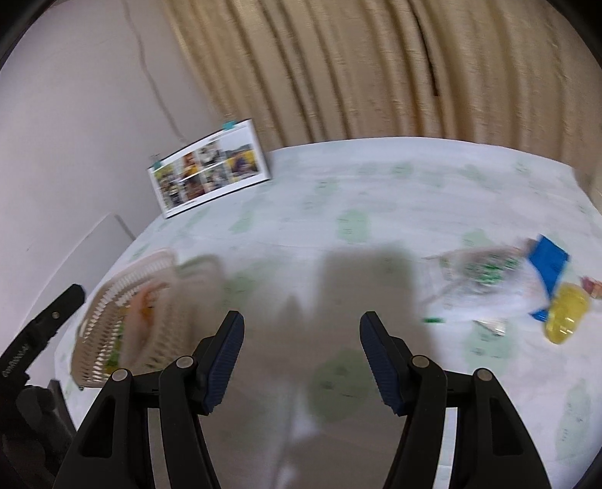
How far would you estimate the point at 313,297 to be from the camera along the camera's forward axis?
22.1cm

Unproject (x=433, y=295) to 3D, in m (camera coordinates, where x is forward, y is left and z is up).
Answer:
(0.180, -0.117, -0.043)

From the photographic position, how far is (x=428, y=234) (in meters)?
0.235

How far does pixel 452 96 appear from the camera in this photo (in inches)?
22.50

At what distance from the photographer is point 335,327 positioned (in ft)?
0.618

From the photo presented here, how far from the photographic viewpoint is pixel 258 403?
153mm

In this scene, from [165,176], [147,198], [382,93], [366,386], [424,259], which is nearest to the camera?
[366,386]

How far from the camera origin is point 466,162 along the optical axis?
32.0 centimetres

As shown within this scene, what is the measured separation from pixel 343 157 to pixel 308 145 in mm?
98

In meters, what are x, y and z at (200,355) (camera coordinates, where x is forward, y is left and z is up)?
(0.076, 0.038, -0.042)

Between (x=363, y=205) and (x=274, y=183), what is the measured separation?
0.212 meters

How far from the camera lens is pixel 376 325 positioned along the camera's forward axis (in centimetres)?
9.4

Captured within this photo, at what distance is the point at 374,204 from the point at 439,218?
0.091m

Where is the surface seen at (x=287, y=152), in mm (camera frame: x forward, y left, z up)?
(523, 30, 215)

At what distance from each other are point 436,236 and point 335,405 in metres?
0.198

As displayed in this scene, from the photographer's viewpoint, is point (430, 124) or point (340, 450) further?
point (430, 124)

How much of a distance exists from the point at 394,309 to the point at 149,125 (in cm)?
116.7

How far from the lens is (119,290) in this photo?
24.3cm

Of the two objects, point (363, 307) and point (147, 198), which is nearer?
point (363, 307)

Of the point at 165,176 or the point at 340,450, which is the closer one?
the point at 340,450

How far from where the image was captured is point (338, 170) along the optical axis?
16.47 inches

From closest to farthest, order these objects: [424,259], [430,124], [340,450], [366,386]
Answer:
[340,450] → [366,386] → [424,259] → [430,124]

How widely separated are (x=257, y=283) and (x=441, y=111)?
2.728 ft
